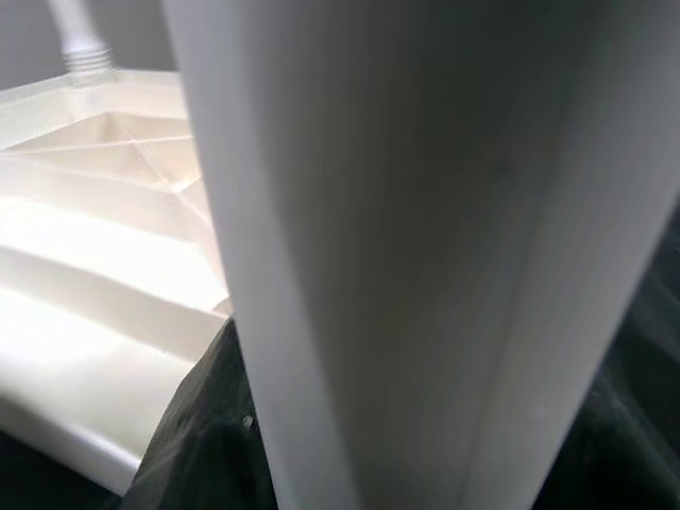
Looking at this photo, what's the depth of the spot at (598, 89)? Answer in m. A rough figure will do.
0.05 meters.

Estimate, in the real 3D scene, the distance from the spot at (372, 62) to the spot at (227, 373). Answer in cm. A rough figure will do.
5 centimeters.

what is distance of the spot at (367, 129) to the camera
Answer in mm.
49 millimeters.

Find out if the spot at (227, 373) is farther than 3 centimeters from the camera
Yes.

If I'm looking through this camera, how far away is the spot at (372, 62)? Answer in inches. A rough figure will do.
2 inches.

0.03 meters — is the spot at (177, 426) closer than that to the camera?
No.

